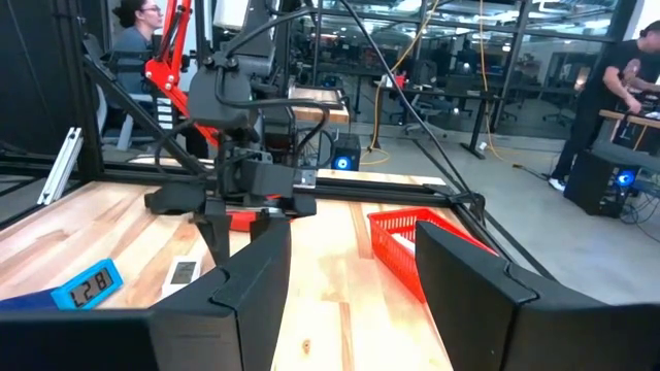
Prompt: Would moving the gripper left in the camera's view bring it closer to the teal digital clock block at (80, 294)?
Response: yes

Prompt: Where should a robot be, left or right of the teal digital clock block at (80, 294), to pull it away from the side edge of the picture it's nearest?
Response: right

